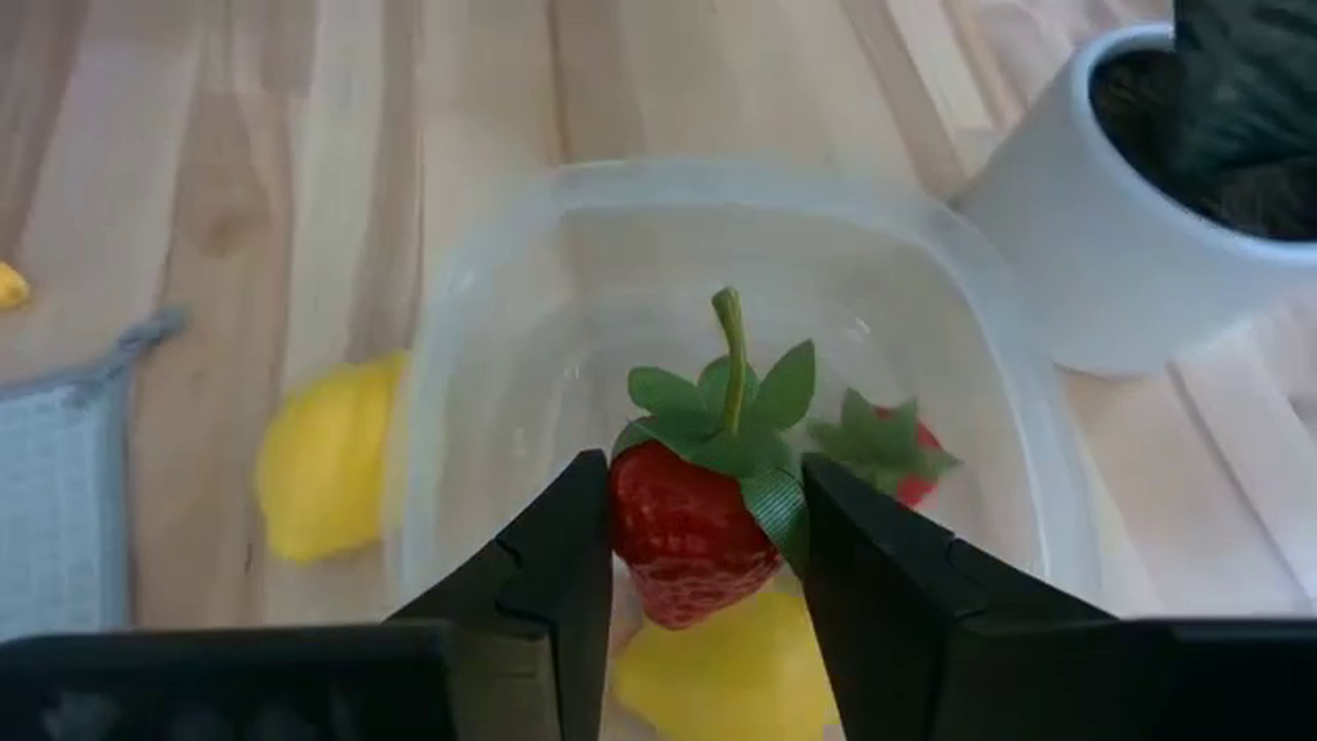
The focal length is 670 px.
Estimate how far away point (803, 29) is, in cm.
30.8
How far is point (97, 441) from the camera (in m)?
0.19
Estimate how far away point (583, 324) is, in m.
0.22
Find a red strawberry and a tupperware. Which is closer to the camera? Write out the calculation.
Red strawberry: pixel (686, 532), depth ≈ 9.5 cm
Tupperware: pixel (515, 248), depth ≈ 19.4 cm
Comparison: 9.5 < 19.4
Closer: red strawberry
